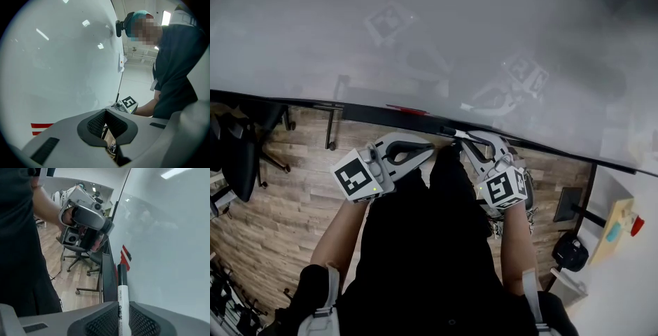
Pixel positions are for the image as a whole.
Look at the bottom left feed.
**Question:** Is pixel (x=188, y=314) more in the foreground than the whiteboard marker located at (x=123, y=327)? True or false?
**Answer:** true

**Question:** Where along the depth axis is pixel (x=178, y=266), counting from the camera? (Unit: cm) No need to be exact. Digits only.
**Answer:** 7

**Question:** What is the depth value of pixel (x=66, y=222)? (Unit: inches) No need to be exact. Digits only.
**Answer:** 8

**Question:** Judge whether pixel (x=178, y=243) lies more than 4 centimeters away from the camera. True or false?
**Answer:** true

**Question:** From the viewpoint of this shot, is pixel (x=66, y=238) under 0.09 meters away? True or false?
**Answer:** false

